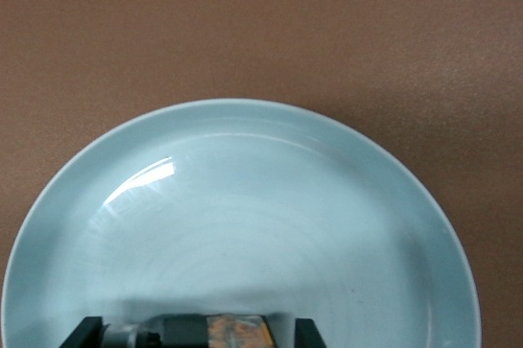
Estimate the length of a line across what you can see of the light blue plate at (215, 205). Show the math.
Physical size ≈ 17.2 cm
Opposite edges: (28, 215), (475, 293)
Size in the image = √((475 - 28)² + (293 - 215)²) = 454 px
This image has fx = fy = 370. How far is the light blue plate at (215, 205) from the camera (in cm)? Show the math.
Depth = focal length · physical size / size in the image = 370 · 17.2 / 454 = 14.0 cm
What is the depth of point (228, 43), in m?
0.15
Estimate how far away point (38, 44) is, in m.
0.16
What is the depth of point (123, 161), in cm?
14.8
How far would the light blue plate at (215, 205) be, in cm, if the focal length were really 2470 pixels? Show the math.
Depth = focal length · physical size / size in the image = 2470 · 17.2 / 454 = 93.6 cm
